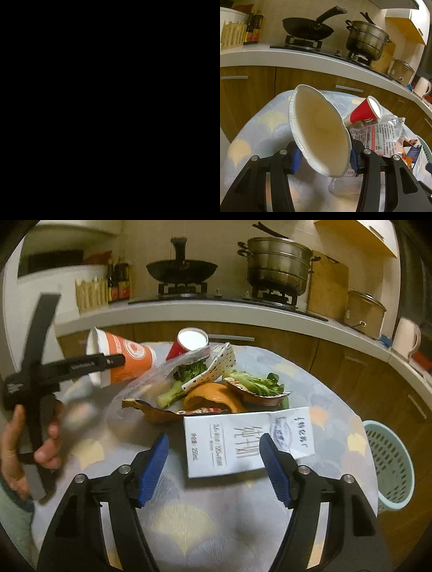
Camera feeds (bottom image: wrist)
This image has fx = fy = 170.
Operator: Is the distance from the camera to the red cup at pixel <186, 344> greater than the distance to the orange peel at pixel <213, 396>? (Y/N)
Robot: Y
Operator: Quick sanity check: the flat white carton at pixel <237, 444> more than 3 in out from the camera? (Y/N)
Robot: Y
Operator: How far away from the viewer does the table at pixel <243, 526> sit (inches)? Just the number.
Robot: 5
Operator: Quick one: point <206, 534> or point <350, 409>, which is farther out from the camera?
Robot: point <350, 409>
Operator: What's the camera's distance to point <245, 403> (inches)? Just the number.
Robot: 8
Operator: Can you tell how far point <101, 285> is from the camera (inches)? Just the number.
Robot: 21
Operator: in the picture how much farther away point <254, 288> is than point <156, 414>
I need it in inches. Just the number.
Robot: 18
